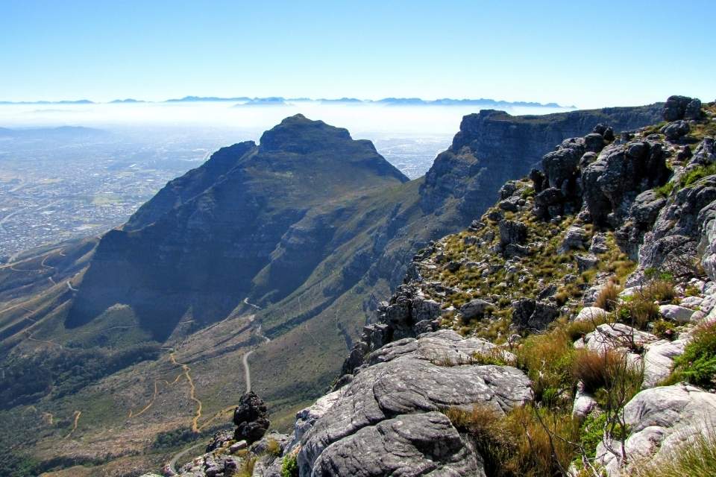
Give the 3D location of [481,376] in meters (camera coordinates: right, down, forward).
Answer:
(3.31, 3.69, 11.70)

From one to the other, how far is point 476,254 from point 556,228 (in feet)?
21.5

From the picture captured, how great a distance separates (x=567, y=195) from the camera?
35469 millimetres

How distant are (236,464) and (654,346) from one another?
70.2ft

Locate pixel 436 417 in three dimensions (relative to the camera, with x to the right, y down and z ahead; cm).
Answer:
(171, 389, 945)

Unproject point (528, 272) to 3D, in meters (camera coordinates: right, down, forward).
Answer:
(11.31, 2.25, 28.95)

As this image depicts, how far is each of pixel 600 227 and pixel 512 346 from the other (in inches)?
725

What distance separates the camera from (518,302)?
75.6 ft

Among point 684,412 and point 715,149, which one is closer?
point 684,412

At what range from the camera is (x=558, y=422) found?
9.23 metres

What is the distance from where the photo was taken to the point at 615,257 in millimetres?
23359

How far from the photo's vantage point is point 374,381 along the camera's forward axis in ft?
38.9

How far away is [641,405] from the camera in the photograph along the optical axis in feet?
25.7

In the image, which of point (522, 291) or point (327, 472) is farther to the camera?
point (522, 291)

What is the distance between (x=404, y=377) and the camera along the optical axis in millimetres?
11383

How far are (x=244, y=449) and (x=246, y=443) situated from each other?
6.11ft

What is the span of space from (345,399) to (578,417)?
5.91 m

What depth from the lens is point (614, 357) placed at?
32.0 feet

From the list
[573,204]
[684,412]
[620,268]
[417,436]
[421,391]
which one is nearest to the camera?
[684,412]

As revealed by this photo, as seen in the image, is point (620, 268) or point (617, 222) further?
point (617, 222)

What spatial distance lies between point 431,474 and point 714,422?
4.69 meters

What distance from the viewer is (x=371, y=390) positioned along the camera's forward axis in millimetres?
11344

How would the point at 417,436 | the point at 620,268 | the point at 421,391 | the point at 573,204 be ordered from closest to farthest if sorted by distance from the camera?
the point at 417,436 → the point at 421,391 → the point at 620,268 → the point at 573,204
